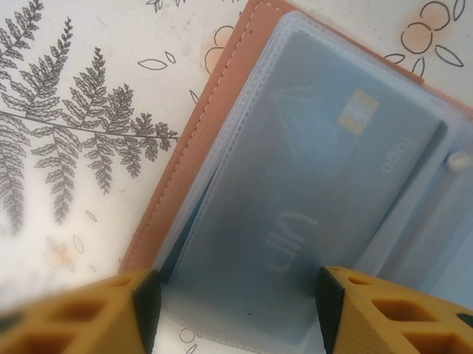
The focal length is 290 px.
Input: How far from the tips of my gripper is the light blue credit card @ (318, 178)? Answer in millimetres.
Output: 42 millimetres
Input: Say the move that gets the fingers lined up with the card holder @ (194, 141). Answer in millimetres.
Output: Left by 15 millimetres, up by 40 millimetres
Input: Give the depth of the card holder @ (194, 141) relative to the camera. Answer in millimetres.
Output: 96 millimetres
